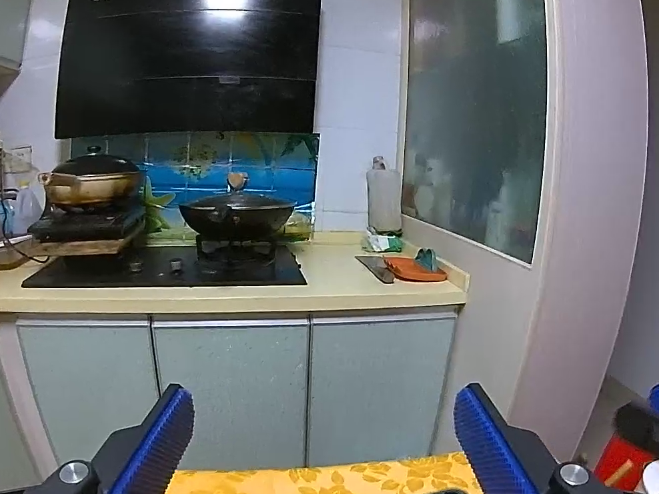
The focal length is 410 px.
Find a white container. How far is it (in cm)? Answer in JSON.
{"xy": [382, 181], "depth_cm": 134.2}
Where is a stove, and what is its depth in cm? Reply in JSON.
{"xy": [212, 263], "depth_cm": 109.6}
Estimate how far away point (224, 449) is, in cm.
100.2
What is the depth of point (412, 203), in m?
1.34
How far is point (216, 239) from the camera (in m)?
1.06
